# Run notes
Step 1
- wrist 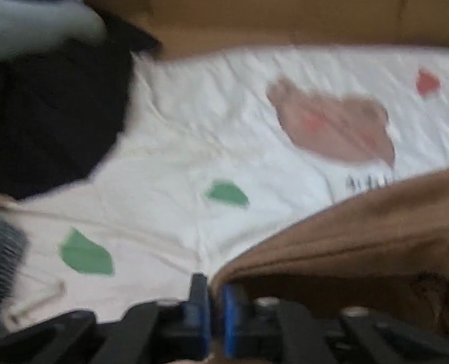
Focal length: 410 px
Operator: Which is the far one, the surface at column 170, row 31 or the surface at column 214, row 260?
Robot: the surface at column 170, row 31
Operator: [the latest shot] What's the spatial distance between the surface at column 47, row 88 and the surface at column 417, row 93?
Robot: 60.1 centimetres
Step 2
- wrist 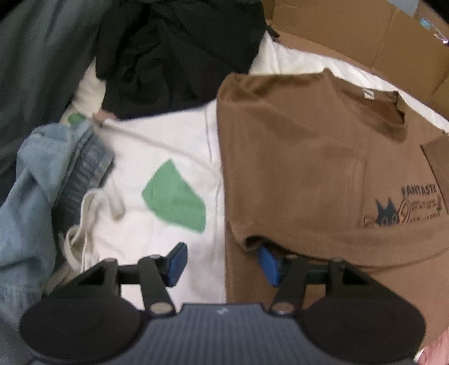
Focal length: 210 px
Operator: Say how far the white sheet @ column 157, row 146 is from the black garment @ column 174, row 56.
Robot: 12.2 centimetres
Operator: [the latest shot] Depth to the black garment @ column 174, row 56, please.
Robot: 21.7 centimetres
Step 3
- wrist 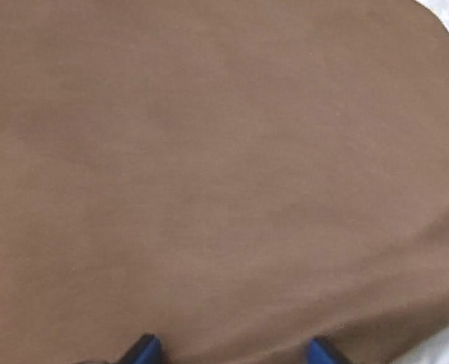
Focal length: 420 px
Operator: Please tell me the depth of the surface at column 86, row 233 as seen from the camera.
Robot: 16.0 centimetres
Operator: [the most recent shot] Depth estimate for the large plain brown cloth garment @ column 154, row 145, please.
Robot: 19.5 centimetres
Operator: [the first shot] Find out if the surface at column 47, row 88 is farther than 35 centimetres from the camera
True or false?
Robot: true
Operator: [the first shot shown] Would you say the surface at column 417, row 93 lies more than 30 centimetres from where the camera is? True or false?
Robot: true
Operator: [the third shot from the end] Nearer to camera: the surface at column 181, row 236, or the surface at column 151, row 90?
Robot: the surface at column 181, row 236
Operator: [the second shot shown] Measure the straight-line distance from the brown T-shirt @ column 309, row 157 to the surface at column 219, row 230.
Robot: 11.7 centimetres
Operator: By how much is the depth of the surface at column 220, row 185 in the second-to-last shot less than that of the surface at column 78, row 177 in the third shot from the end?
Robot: 33.5 centimetres
